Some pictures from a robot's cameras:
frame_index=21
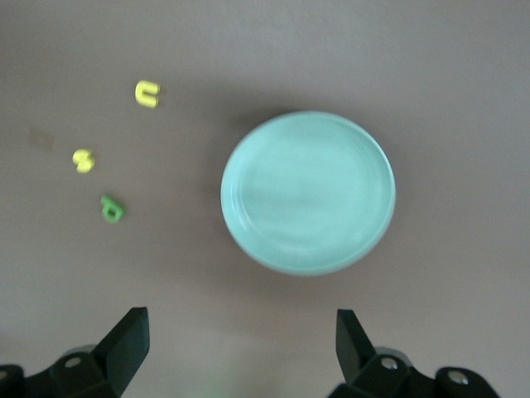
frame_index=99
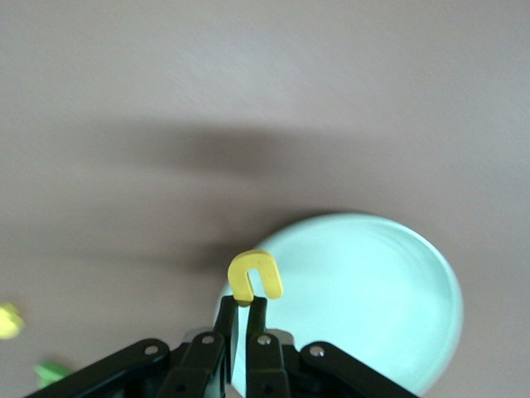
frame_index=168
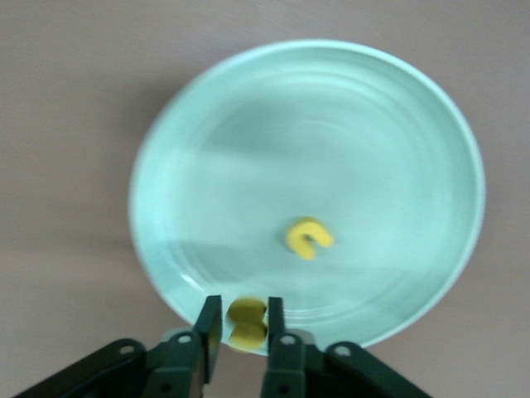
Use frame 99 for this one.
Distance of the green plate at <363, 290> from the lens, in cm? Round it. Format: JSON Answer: {"value_cm": 27}
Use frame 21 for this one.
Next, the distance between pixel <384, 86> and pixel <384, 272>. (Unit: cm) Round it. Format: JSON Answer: {"value_cm": 24}
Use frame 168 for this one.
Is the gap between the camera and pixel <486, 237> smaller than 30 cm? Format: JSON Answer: {"value": true}
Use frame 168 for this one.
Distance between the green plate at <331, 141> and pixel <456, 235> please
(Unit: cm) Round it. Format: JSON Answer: {"value_cm": 9}
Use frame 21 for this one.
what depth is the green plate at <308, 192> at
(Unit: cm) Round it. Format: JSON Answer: {"value_cm": 39}
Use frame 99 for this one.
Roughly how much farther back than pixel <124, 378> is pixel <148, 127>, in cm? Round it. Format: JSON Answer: {"value_cm": 14}
